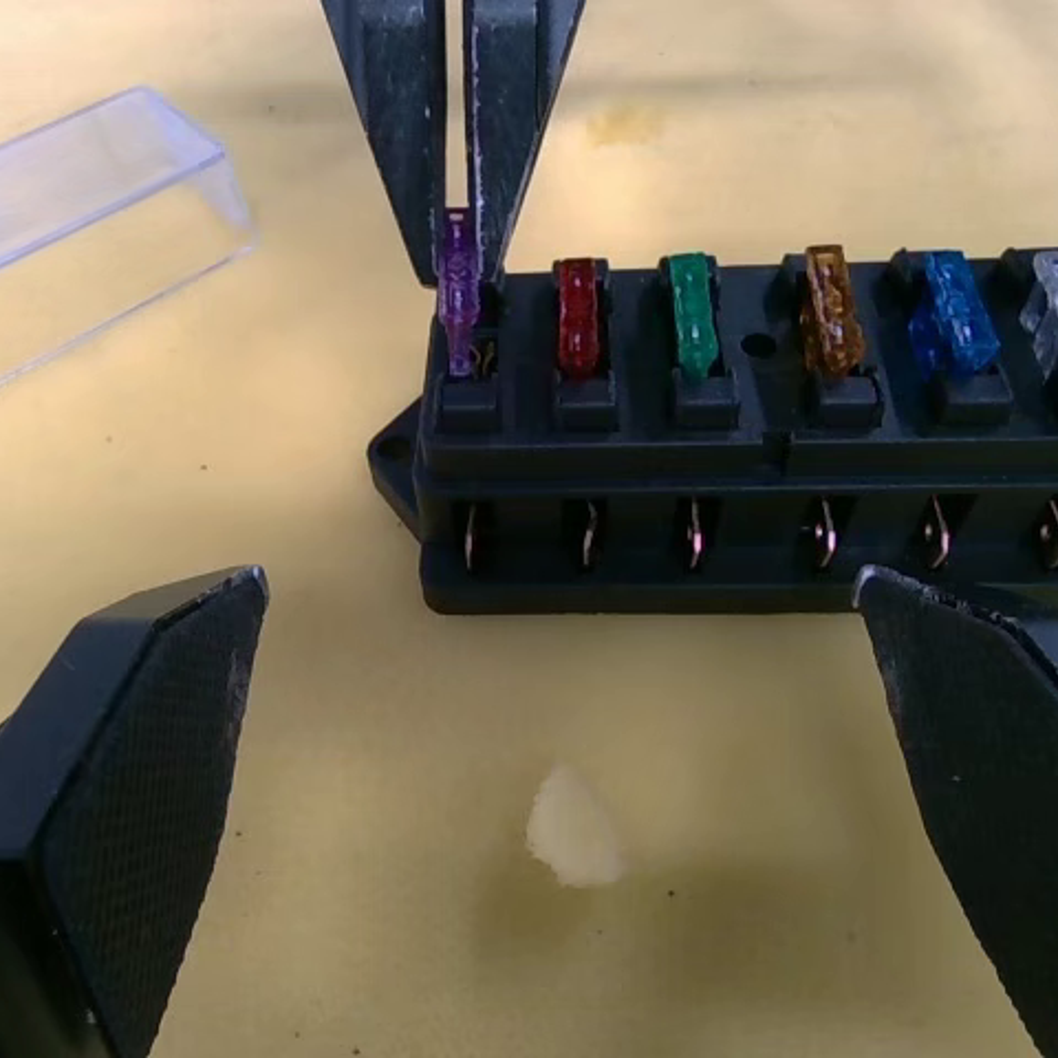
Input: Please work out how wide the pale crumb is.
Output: 0.4 in
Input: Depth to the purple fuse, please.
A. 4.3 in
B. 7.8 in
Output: A
